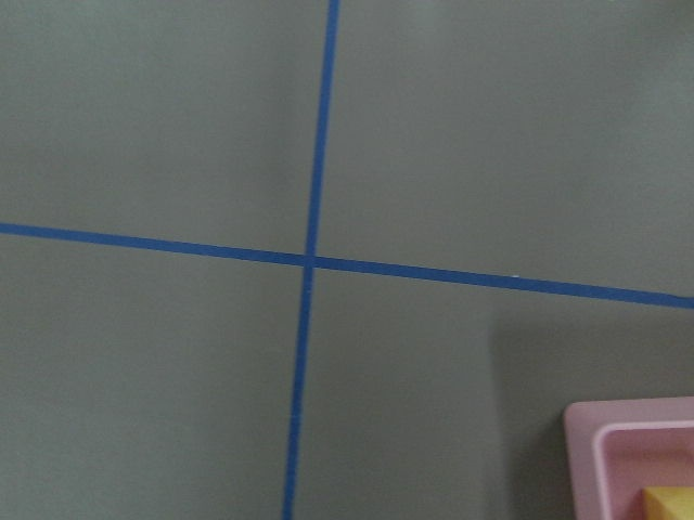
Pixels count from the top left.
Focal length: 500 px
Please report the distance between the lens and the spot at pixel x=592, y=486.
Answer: The spot at pixel x=592, y=486 sits about 0.349 meters away.
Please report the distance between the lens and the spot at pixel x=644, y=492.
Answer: The spot at pixel x=644, y=492 sits about 0.389 meters away.
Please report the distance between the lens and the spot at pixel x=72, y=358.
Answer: The spot at pixel x=72, y=358 sits about 0.461 meters away.
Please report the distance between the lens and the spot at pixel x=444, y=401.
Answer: The spot at pixel x=444, y=401 sits about 0.416 meters away.
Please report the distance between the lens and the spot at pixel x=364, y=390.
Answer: The spot at pixel x=364, y=390 sits about 0.426 meters away.
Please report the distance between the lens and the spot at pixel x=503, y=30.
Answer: The spot at pixel x=503, y=30 sits about 0.429 meters away.
